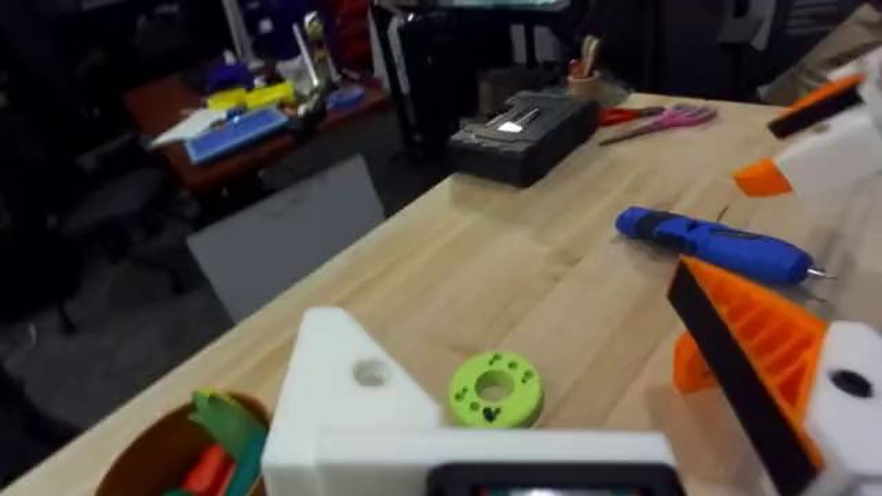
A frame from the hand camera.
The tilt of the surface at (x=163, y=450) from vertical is 9 degrees.
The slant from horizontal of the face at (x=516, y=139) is 1 degree.
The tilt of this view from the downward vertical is 55 degrees.
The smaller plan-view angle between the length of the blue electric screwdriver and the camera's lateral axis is 49 degrees.
